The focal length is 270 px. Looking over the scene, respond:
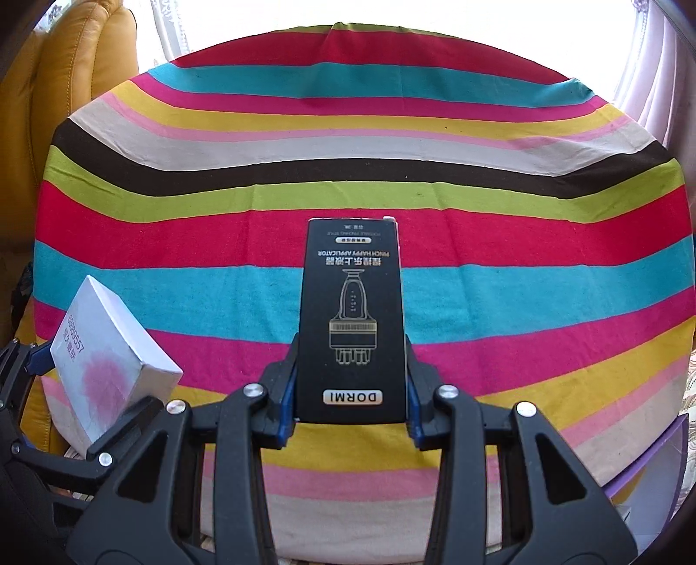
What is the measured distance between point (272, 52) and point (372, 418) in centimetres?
50.4

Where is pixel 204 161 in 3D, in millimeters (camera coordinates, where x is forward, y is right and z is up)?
(303, -202, 148)

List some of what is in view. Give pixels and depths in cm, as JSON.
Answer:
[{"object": "black DORMI box", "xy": [353, 322], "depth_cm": 9.2}]

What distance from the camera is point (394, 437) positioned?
145 mm

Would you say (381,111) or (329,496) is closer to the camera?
(329,496)

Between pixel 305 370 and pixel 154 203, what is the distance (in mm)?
321

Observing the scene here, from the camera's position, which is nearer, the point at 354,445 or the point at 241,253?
the point at 354,445

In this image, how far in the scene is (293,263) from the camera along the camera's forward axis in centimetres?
21.6

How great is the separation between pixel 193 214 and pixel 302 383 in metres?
0.253

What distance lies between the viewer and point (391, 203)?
25.4cm

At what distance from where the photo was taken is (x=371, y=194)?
262mm

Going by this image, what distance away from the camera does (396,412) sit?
7.9cm

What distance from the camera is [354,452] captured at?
0.140 metres

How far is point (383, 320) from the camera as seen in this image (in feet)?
0.303

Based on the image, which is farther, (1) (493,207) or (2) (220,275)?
(1) (493,207)

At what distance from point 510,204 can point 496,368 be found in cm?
18.7

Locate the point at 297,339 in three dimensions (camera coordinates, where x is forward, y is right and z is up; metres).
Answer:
(0.089, -0.019, -0.024)

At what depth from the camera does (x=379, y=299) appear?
9.6cm
